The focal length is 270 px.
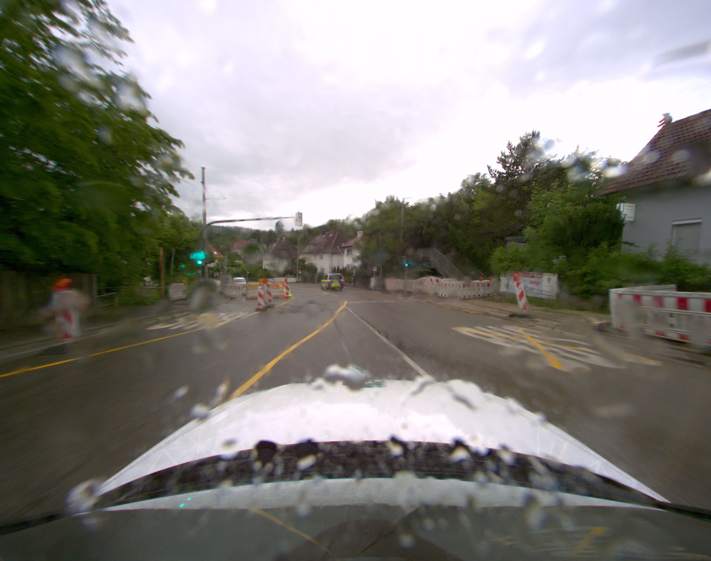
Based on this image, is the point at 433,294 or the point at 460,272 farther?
the point at 460,272

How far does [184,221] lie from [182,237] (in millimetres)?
3894

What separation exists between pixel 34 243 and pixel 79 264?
204 cm

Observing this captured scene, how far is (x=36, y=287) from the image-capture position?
26.7ft

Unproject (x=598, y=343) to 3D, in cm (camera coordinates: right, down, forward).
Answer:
(553, 148, 619)

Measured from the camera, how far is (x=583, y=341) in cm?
631

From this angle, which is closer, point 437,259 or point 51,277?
point 51,277

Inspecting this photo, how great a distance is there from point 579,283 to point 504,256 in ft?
13.0

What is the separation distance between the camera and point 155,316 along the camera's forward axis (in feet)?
33.0

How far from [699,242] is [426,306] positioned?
10.3 metres

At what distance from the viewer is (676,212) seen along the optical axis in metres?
10.2

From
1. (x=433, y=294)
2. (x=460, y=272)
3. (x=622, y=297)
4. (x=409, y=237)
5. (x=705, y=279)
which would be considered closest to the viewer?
(x=622, y=297)

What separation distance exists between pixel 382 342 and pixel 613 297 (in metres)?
5.94

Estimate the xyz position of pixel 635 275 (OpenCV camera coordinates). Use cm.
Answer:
(981, -11, 947)

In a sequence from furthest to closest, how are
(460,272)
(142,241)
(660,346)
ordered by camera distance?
(460,272), (142,241), (660,346)

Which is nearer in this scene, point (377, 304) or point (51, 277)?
point (51, 277)

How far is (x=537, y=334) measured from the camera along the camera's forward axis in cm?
721

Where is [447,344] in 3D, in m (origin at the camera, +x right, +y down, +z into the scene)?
(2.02, 1.50, 6.19)

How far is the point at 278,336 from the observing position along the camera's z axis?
7.20 meters

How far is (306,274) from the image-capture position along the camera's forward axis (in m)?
55.5

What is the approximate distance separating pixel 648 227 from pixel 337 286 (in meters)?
23.6

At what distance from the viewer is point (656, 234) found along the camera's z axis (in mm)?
10761

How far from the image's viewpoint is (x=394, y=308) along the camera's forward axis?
13.5m
